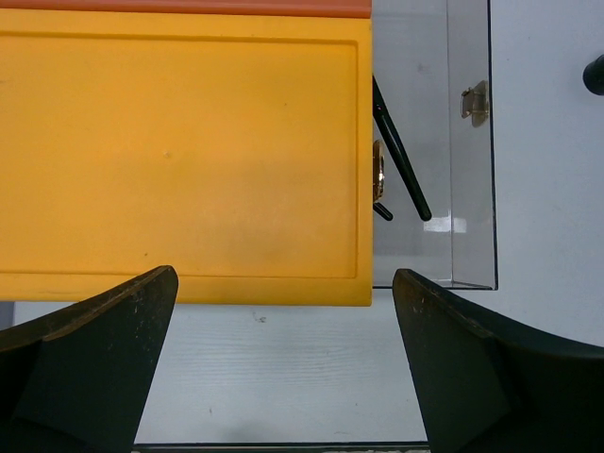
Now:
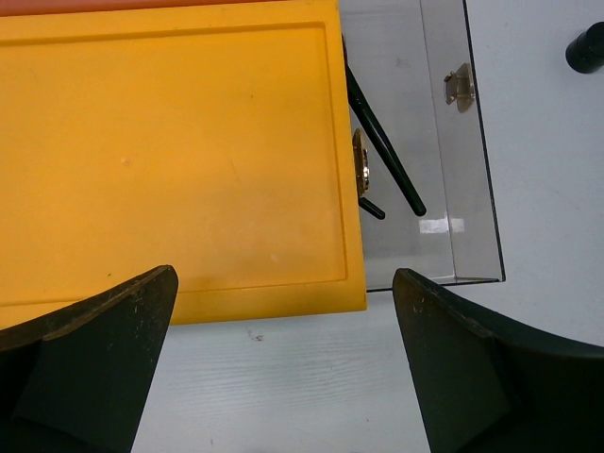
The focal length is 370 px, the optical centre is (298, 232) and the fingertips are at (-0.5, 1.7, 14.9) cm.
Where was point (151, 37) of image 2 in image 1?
[199, 40]
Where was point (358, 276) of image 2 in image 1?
[366, 276]
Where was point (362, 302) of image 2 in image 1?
[368, 299]
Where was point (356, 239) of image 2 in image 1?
[367, 241]
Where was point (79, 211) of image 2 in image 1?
[123, 195]
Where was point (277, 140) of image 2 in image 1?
[305, 145]
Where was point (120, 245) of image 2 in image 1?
[157, 229]
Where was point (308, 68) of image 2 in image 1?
[338, 82]
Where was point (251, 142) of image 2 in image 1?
[281, 146]
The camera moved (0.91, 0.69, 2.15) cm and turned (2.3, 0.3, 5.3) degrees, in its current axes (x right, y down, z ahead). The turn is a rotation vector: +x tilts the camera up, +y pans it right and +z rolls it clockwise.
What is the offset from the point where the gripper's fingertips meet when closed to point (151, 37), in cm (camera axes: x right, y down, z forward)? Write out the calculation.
Same point in image 1: (199, 40)
Lens distortion: small
With the camera's turn undone = (199, 40) rotated by (-2.3, -0.3, -5.3) degrees = (183, 68)
Shift in x = 183 − 151 = 32 px
Pixels from centre = 183 − 298 = -115 px
Depth = (focal length × move right − pixels from centre × move ahead) ÷ shift = (370 × 0.91 − (-115) × 2.15) ÷ 32 = (336.7 − (-247.25)) ÷ 32 = 583.95 ÷ 32 = 18.2 cm
Right of the camera = (x − centre x) × depth ÷ focal length = (151 − 298) × 18.2 ÷ 370 = -7.2 cm
Down from the camera = (y − centre y) × depth ÷ focal length = (37 − 232) × 18.2 ÷ 370 = -9.6 cm
Offset = (right, down, depth) − fingertips = (-7.2, -9.6, 18.2) − (-0.5, 1.7, 14.9) = (-6.7, -11.3, 3.3) cm
Between the fingers? no
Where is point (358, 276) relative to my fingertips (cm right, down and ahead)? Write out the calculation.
Same point in image 1: (366, 276)
Lens distortion: small
With the camera's turn undone = (366, 276) rotated by (-2.3, -0.3, -5.3) degrees = (369, 285)
Shift in x = 369 − 358 = 11 px
Pixels from centre = 369 − 298 = 71 px
Depth = (focal length × move right − pixels from centre × move ahead) ÷ shift = (370 × 0.91 − 71 × 2.15) ÷ 11 = (336.7 − 152.65) ÷ 11 = 184.05 ÷ 11 = 16.7 cm
Right of the camera = (x − centre x) × depth ÷ focal length = (358 − 298) × 16.7 ÷ 370 = 2.7 cm
Down from the camera = (y − centre y) × depth ÷ focal length = (276 − 232) × 16.7 ÷ 370 = 2.0 cm
Offset = (right, down, depth) − fingertips = (2.7, 2.0, 16.7) − (-0.5, 1.7, 14.9) = (3.2, 0.3, 1.8) cm
Between the fingers? maybe
